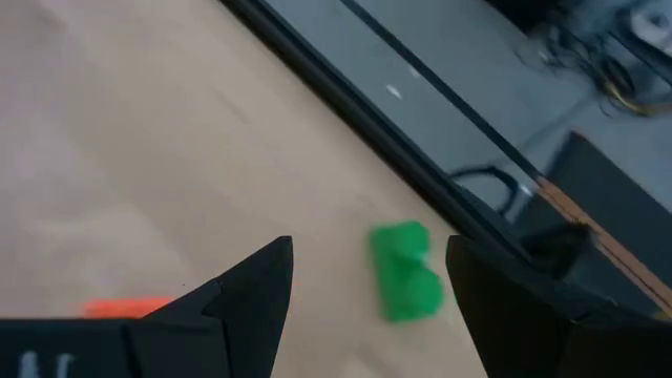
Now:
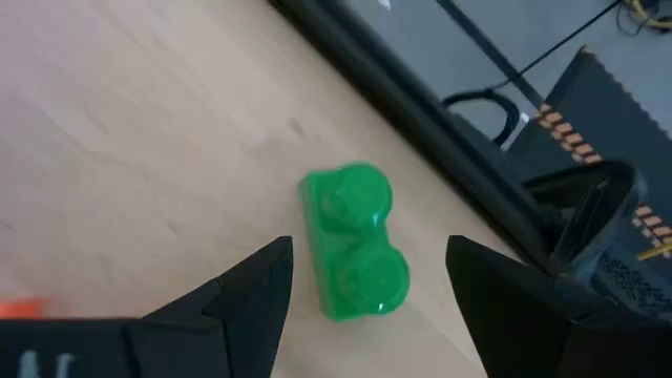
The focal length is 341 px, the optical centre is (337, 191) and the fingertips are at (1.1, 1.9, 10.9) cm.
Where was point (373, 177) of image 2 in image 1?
[419, 229]
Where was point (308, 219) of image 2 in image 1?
[377, 259]
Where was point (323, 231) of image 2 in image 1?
[389, 264]
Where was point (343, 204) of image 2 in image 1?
[400, 246]
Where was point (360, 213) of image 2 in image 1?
[412, 250]
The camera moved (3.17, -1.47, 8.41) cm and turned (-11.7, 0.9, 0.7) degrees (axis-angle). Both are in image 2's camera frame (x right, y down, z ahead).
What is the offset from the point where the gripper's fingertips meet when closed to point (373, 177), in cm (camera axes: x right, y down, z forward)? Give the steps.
Match in image 1: (419, 229)
Lens distortion: small
Without the rotation = (419, 229) rotated by (11.7, -0.9, -0.7) degrees = (413, 158)
Parallax in x = 413 - 373 = 40 px
Pixels from centre = 413 - 337 = 76 px
Depth = (focal length * move right - pixels from centre * move ahead) / parallax = (341 * 3.17 - 76 * 8.41) / 40 = (1080.97 - 639.16) / 40 = 441.81 / 40 = 11.0 cm
Right of the camera = (x - centre x) * depth / focal length = (373 - 337) * 11.0 / 341 = 1.2 cm
Down from the camera = (y - centre y) * depth / focal length = (177 - 191) * 11.0 / 341 = -0.5 cm
From the fingertips = (right, down, depth) - fingertips = (1.2, -0.5, 11.0) - (1.1, 1.9, 10.9) = (0.1, -2.4, 0.1) cm
Is that point where the fingertips would close? no
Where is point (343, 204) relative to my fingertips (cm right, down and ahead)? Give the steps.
Match in image 1: (400, 246)
Lens distortion: small
Without the rotation = (400, 246) rotated by (11.7, -0.9, -0.7) degrees = (394, 175)
Parallax in x = 394 - 343 = 51 px
Pixels from centre = 394 - 337 = 57 px
Depth = (focal length * move right - pixels from centre * move ahead) / parallax = (341 * 3.17 - 57 * 8.41) / 51 = (1080.97 - 479.37) / 51 = 601.6 / 51 = 11.8 cm
Right of the camera = (x - centre x) * depth / focal length = (343 - 337) * 11.8 / 341 = 0.2 cm
Down from the camera = (y - centre y) * depth / focal length = (204 - 191) * 11.8 / 341 = 0.4 cm
From the fingertips = (right, down, depth) - fingertips = (0.2, 0.4, 11.8) - (1.1, 1.9, 10.9) = (-0.9, -1.5, 0.9) cm
Is that point where the fingertips would close? maybe
